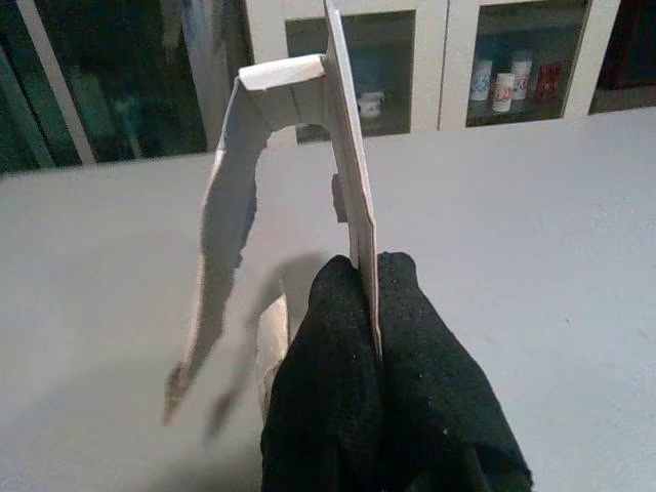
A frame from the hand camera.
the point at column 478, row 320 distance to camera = 191 mm
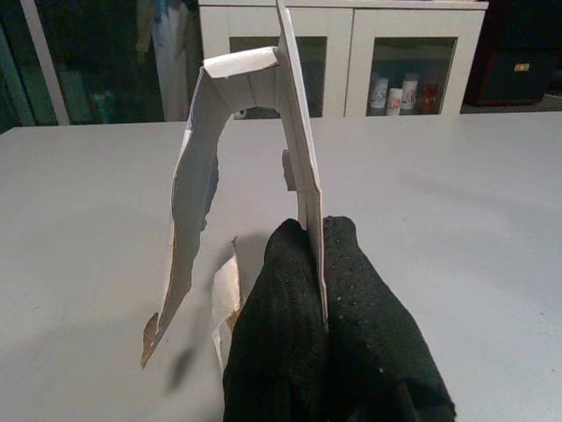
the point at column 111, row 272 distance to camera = 284 mm
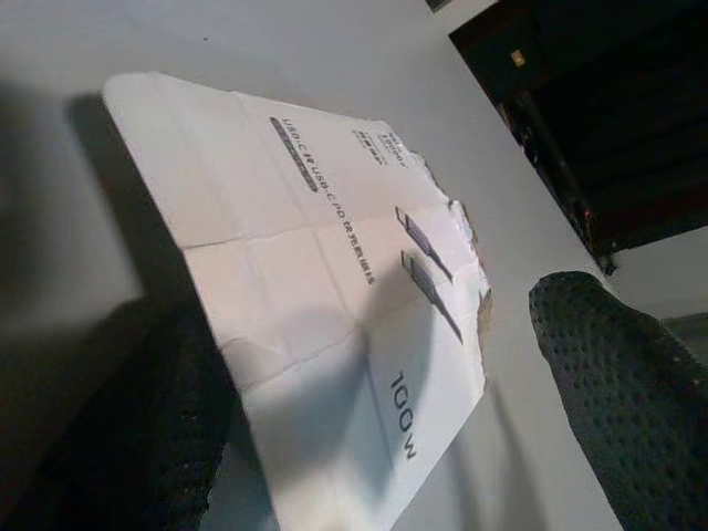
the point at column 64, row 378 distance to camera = 73 mm
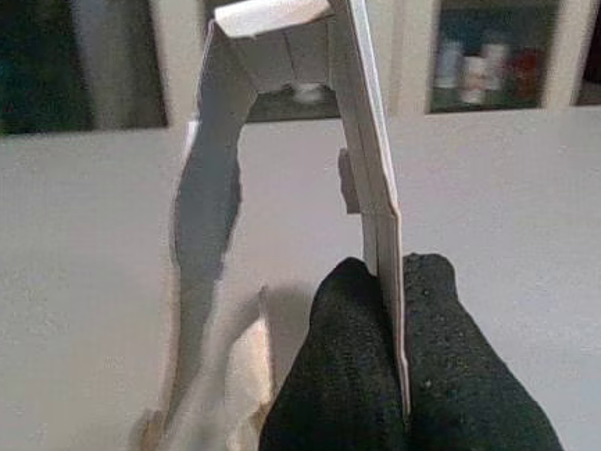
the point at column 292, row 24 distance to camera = 108 mm
